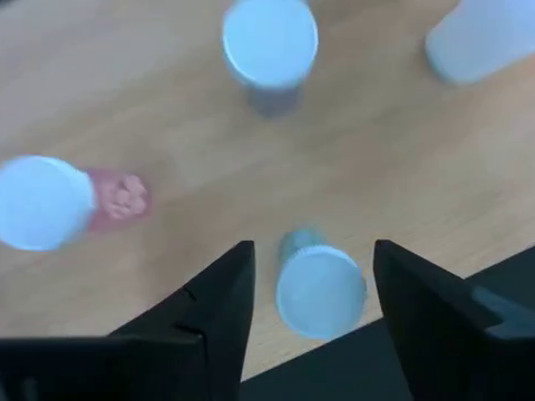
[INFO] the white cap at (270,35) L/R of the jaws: left
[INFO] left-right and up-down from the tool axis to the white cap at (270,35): 16 mm left, then 63 mm up
